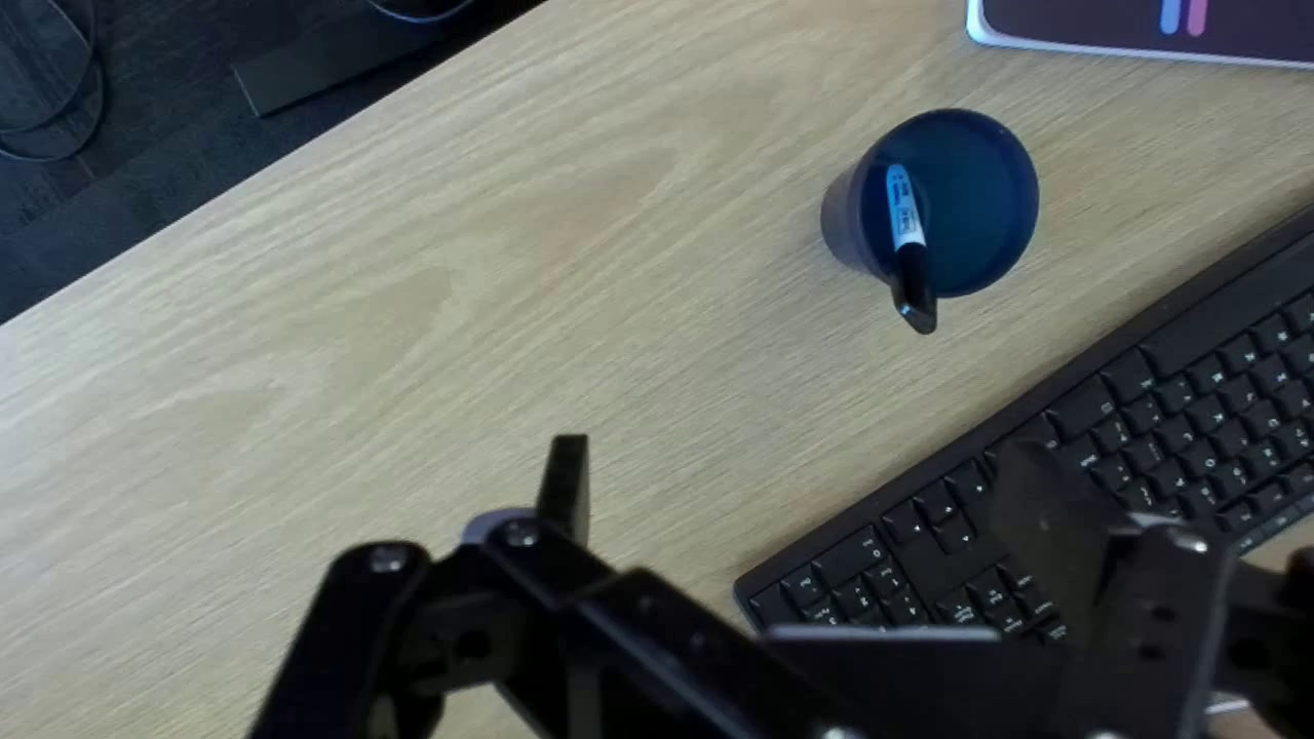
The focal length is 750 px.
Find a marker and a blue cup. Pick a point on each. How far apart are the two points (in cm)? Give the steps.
Marker: pixel (915, 294), depth ~ 28.8 cm
Blue cup: pixel (965, 160), depth ~ 30.4 cm
Offset across the image ~ 6.1 cm
Depth offset = 30.4 - 28.8 = 1.6 cm
Straight-line distance = sqrt(offset across the image**2 + depth offset**2) = sqrt(6.1**2 + 1.6**2) = 6.3 cm
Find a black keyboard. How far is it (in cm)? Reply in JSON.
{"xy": [1174, 412], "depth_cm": 39.8}
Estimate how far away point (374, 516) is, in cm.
40.0
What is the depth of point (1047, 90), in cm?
38.9
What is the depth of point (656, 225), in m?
0.386
